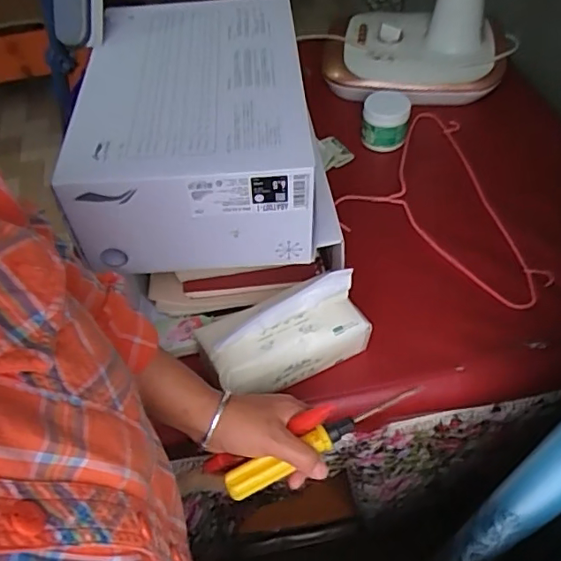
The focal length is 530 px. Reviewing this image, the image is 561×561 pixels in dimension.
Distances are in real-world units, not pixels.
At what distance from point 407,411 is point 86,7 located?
1.998 feet

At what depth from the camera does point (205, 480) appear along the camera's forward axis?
0.501 metres

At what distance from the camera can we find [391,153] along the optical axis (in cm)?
86.2

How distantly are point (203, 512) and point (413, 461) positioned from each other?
352 mm

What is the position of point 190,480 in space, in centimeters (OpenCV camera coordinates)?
(-8.5, 18.8, 49.5)

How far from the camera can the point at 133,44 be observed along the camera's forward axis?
23.74 inches

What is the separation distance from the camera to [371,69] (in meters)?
0.923

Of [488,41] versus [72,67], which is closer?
[72,67]

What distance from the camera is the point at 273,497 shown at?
1.011 metres

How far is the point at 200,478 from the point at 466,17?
0.868m

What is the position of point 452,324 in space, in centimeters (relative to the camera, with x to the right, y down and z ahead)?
(20.9, 5.4, 65.0)

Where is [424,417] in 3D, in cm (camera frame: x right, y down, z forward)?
(17.5, 16.6, 64.8)

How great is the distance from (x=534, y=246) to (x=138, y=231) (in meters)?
0.523

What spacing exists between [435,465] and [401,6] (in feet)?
2.825

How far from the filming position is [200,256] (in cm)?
53.0

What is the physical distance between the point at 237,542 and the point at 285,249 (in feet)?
2.749

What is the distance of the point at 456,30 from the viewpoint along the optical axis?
36.89 inches

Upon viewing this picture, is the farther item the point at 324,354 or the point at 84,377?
the point at 324,354

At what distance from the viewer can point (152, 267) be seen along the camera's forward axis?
539 mm

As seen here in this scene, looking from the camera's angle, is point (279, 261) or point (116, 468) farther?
point (279, 261)

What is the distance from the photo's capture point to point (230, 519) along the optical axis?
987 mm

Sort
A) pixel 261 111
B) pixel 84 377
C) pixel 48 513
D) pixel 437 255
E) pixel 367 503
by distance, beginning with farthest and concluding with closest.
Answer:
pixel 367 503, pixel 437 255, pixel 261 111, pixel 84 377, pixel 48 513

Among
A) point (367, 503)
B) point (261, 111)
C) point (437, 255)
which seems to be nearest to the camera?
point (261, 111)
